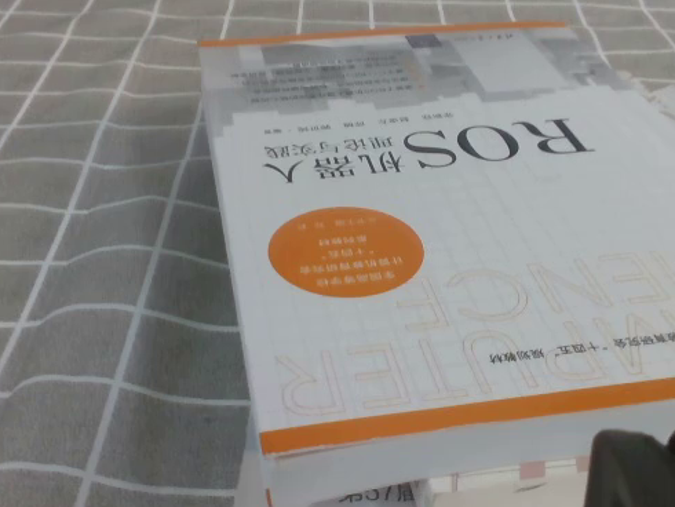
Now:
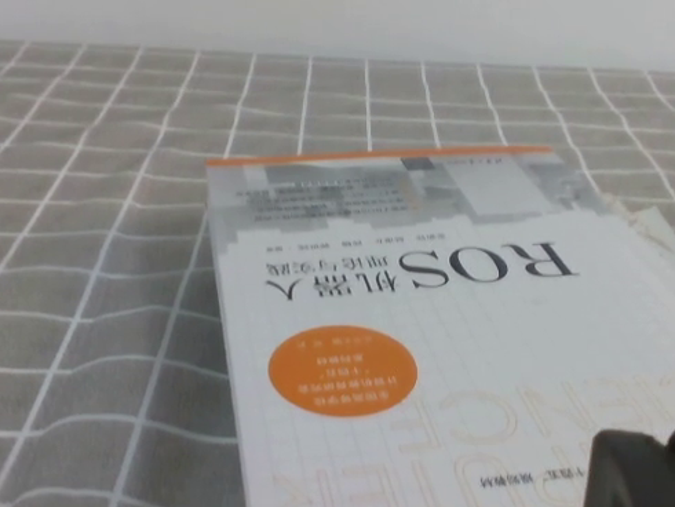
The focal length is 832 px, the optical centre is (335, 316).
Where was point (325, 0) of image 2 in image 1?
out of view
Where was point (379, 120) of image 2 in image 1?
[382, 3]
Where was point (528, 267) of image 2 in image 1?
[540, 145]
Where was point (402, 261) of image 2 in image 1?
[408, 141]
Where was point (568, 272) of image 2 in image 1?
[582, 148]
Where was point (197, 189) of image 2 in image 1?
[192, 77]
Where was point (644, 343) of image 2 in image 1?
[661, 219]
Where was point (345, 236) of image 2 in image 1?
[346, 117]
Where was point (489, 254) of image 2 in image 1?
[499, 132]
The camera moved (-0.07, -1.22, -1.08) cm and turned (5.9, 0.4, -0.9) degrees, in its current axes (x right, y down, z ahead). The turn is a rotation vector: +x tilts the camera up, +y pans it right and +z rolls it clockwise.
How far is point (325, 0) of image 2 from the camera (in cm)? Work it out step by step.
In image 1: out of view, so can't triangulate
Depth by eye ≈ 69.1 cm
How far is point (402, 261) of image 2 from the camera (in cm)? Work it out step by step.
In image 1: (408, 141)
Lens distortion: small
Without the rotation = (408, 141) rotated by (-5.9, -0.4, 0.9) degrees = (403, 230)
Parallax in y = 230 − 261 = -31 px
Pixels from centre = 230 − 316 = -86 px
Depth = (focal length × move down − pixels from centre × move ahead) / parallax = (832 × (-1.22) − (-86) × (-1.08)) / (-31) = (-1015.04 − 92.88) / (-31) = -1107.92 / (-31) = 35.7 cm
